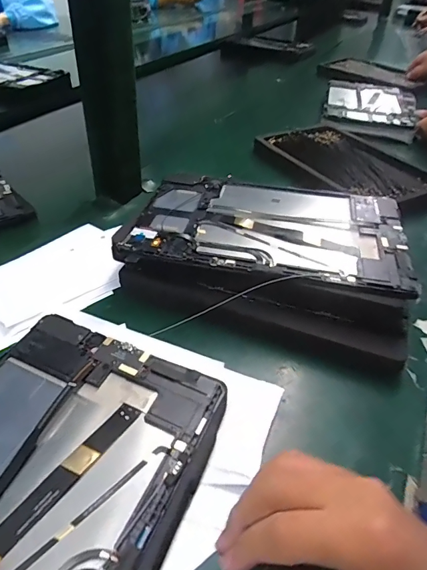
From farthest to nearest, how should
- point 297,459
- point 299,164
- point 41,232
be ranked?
1. point 299,164
2. point 41,232
3. point 297,459

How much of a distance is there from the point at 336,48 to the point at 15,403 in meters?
2.430

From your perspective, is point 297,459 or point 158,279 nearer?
point 297,459

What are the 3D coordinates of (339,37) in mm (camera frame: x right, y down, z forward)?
(655, -1285, 2061)

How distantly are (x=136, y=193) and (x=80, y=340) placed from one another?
0.814 feet

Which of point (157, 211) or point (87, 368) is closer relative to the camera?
point (87, 368)

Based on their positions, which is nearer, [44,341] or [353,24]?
[44,341]

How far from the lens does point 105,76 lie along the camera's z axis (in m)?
0.393

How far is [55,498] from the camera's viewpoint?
221 millimetres

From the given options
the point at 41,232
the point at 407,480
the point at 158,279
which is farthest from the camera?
the point at 41,232

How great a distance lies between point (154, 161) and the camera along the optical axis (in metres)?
2.368

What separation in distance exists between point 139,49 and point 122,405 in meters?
1.646

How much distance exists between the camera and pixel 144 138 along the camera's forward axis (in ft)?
7.493

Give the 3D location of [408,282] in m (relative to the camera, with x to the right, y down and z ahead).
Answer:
(0.149, -0.002, 0.313)

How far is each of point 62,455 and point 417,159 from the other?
63.2 centimetres

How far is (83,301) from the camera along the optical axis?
0.358 meters

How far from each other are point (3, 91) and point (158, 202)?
56.4 centimetres

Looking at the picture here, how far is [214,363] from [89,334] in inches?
3.78

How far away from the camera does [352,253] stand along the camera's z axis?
0.343 meters

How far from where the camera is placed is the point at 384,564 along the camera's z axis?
16.1cm

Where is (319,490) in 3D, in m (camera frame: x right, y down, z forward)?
(0.048, 0.092, 0.189)

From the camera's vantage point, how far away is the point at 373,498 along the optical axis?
0.584ft

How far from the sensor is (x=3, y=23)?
1.164m
